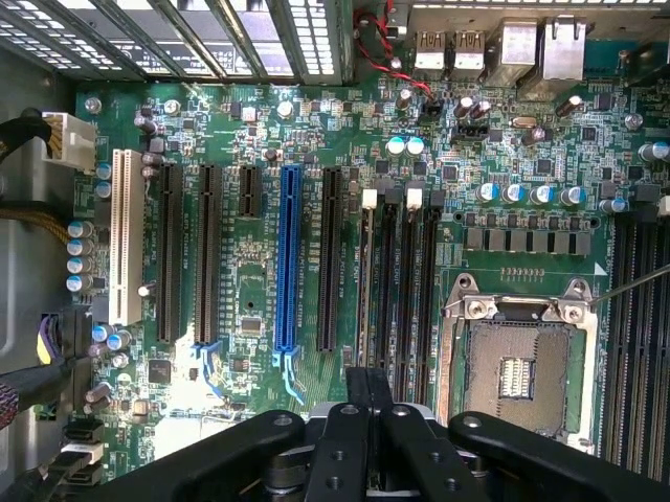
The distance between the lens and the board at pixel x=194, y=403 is 21 centimeters.
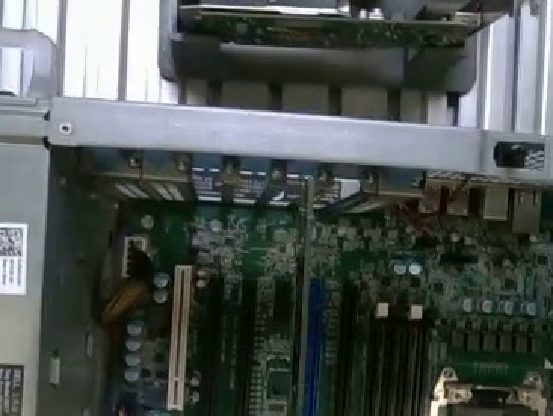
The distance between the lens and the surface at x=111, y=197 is 33 centimeters.
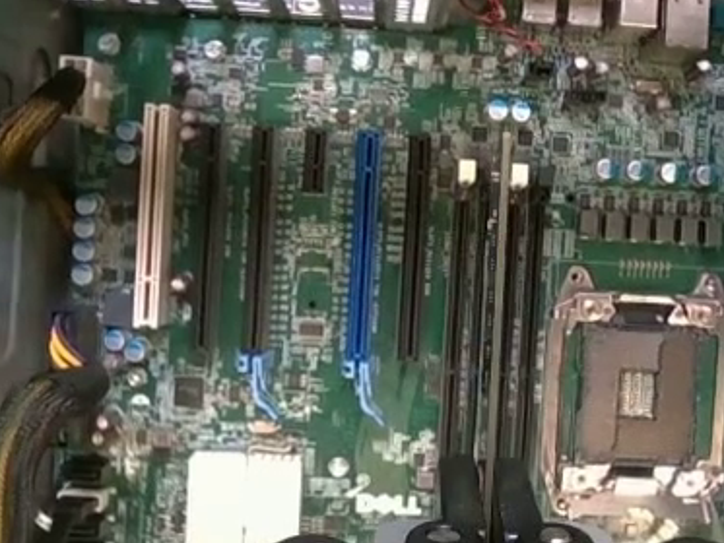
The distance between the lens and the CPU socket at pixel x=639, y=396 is 31 centimeters.
